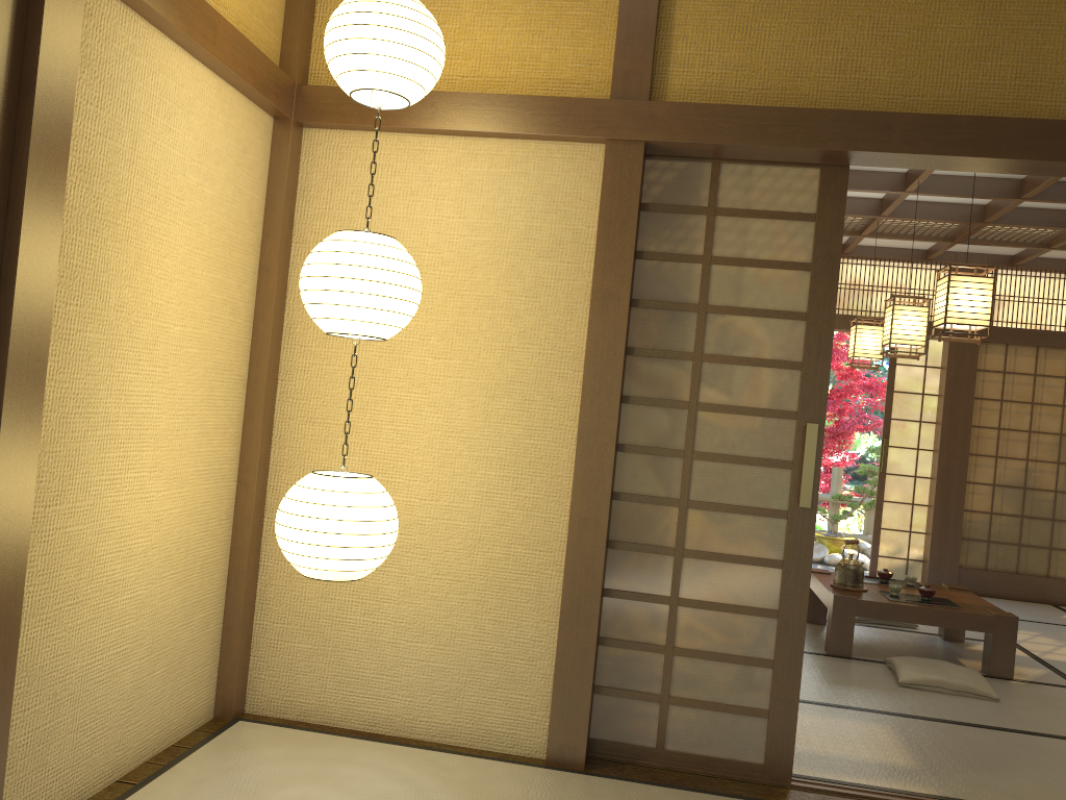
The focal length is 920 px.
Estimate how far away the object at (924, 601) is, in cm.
545.1
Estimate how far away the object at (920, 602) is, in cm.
533.7
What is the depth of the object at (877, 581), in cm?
601.7
